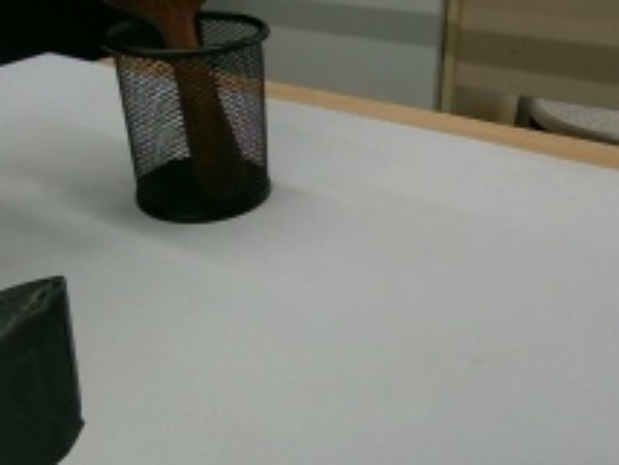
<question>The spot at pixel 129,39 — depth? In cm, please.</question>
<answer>Around 35.9cm.</answer>
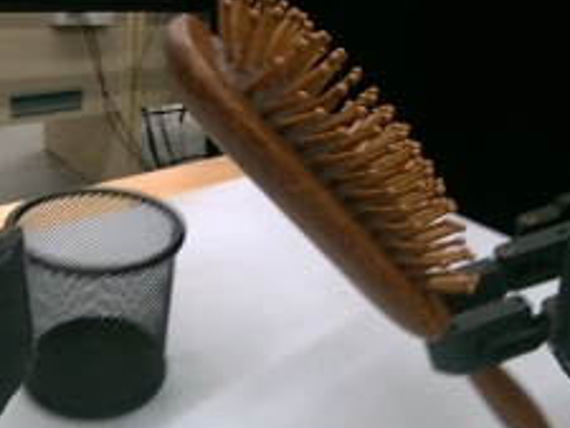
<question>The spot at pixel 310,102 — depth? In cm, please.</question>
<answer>Around 16.3cm.</answer>
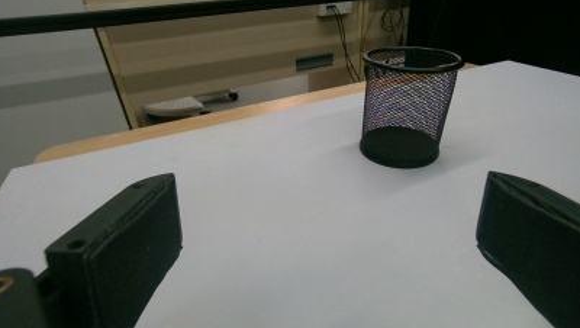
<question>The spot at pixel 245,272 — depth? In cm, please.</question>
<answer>Around 21.3cm.</answer>
